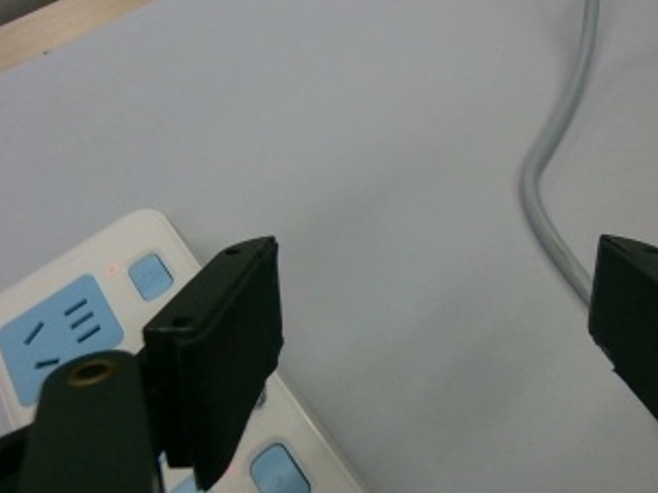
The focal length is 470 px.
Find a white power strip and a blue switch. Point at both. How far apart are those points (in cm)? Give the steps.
White power strip: pixel (79, 309), depth ≈ 16.0 cm
Blue switch: pixel (148, 272), depth ≈ 16.6 cm
Offset in the image plane ≈ 2.4 cm
Depth offset = 16.6 - 16.0 = 0.6 cm
Distance = √(offset in the image plane² + depth offset²) = √(2.4² + 0.6²) = 2.5 cm
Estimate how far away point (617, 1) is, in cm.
28.4
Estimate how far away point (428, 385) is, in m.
0.169
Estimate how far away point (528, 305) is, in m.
0.183
